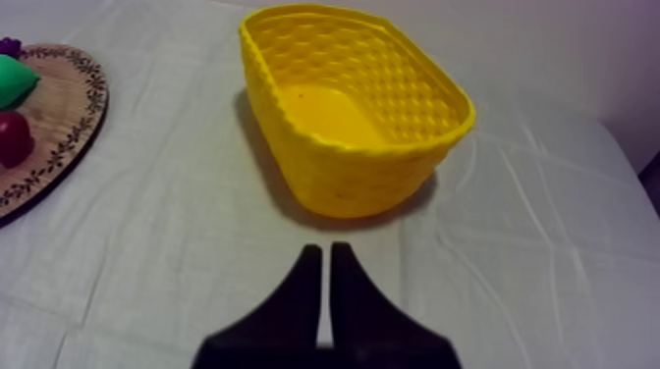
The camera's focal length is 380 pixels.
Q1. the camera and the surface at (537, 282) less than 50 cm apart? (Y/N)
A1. Y

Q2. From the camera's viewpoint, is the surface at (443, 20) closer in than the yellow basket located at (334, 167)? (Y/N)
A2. N

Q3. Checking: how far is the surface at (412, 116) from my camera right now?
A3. about 38.4 cm

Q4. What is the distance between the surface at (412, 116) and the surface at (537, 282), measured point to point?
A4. about 21.5 cm

